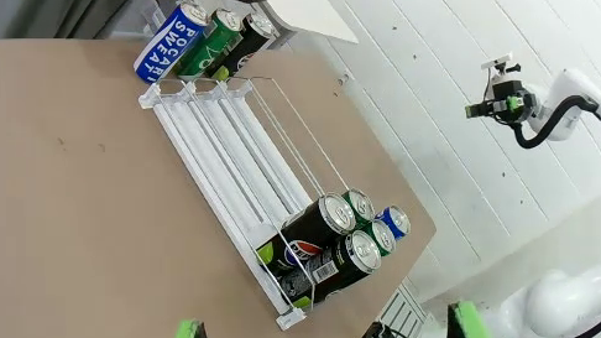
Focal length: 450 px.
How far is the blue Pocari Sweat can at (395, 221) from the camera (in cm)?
66.8
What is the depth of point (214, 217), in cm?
58.5
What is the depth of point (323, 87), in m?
1.120
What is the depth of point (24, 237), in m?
0.357
